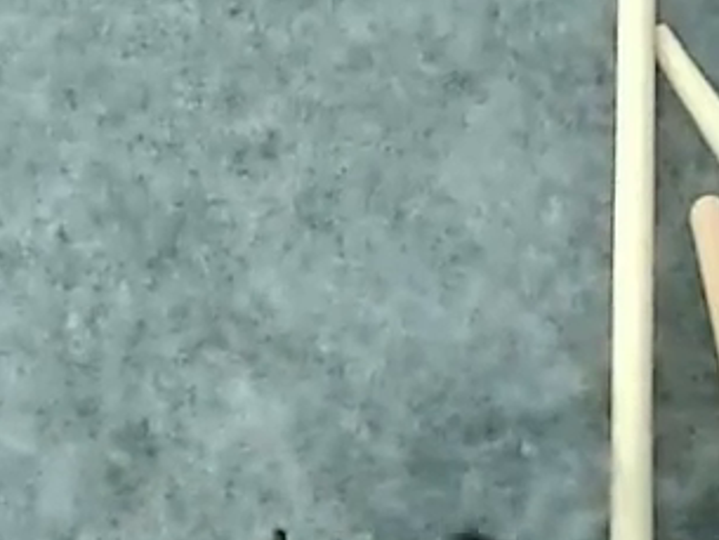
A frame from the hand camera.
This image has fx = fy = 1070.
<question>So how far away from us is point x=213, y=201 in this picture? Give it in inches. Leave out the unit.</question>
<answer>6.6</answer>
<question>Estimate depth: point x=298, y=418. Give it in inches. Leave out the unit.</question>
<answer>6.3</answer>
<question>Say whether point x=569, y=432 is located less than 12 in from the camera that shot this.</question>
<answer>Yes</answer>
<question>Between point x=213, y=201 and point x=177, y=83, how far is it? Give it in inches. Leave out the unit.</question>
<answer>0.8</answer>
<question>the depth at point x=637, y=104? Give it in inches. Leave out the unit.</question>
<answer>6.2</answer>
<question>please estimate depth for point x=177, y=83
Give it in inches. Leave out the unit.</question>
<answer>6.8</answer>
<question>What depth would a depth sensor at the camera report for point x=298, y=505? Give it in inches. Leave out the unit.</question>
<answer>6.2</answer>
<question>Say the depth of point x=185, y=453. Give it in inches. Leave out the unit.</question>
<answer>6.4</answer>
